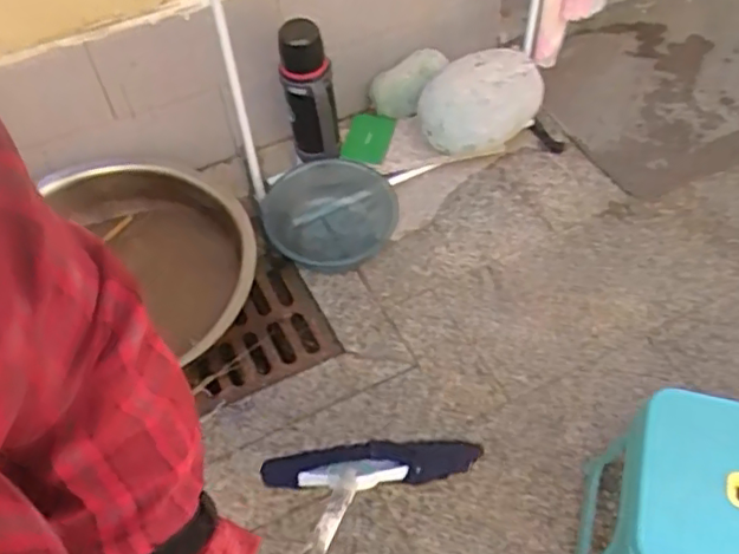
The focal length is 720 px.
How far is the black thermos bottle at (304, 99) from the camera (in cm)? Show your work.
Edges: (295, 17), (321, 159)
Actual span ≈ 30.8 cm
Span in the image = √((321 - 295)² + (159 - 17)²) = 144 px
Distance = focal length × actual span / span in the image = 720 × 30.8 / 144 = 154.0 cm
